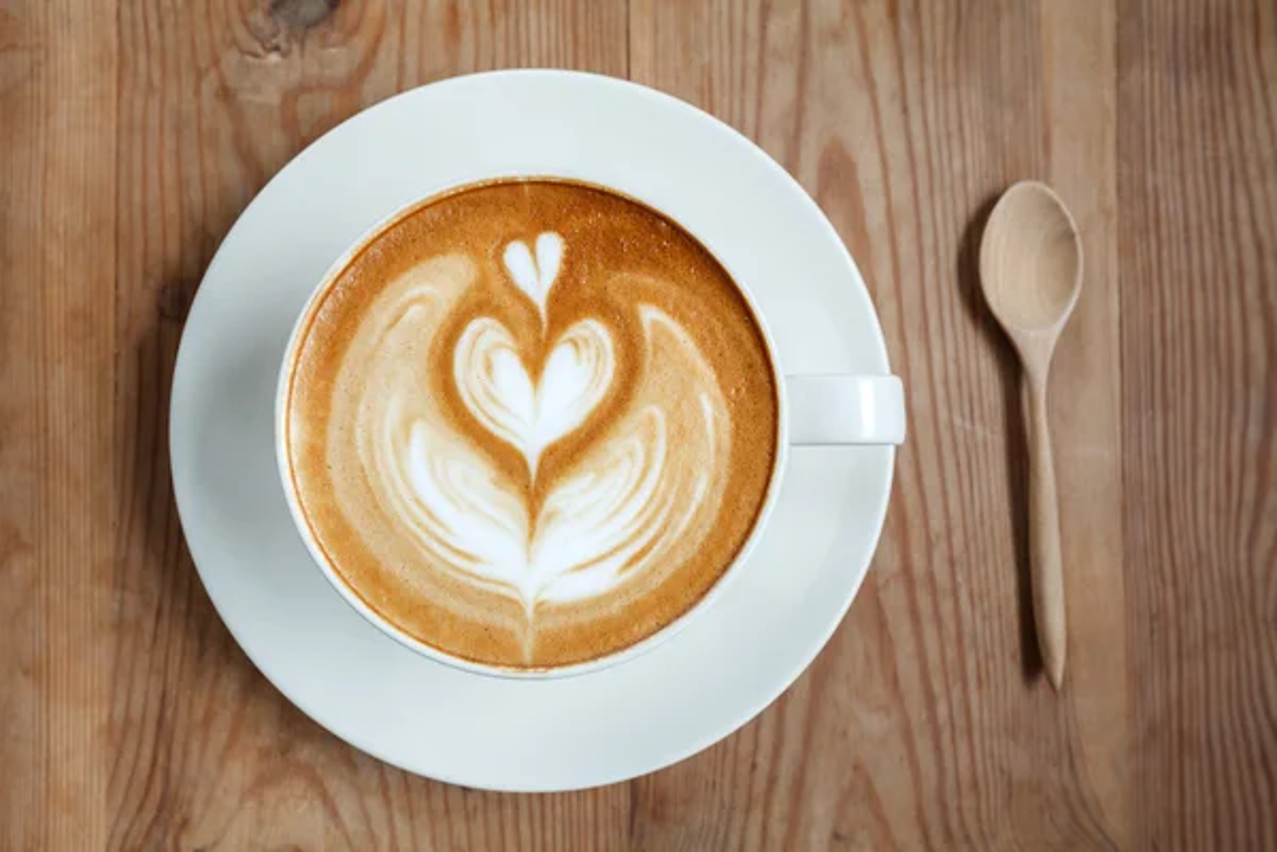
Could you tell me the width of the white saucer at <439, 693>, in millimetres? My estimate is 156 millimetres.
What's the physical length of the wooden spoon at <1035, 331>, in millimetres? Looks like 121 millimetres.
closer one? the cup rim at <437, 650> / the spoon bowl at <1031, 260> The cup rim.
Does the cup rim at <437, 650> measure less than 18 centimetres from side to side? Yes
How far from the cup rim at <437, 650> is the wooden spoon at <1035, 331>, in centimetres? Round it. Close to 16 centimetres.
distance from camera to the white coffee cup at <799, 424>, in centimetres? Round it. That's 33 centimetres.
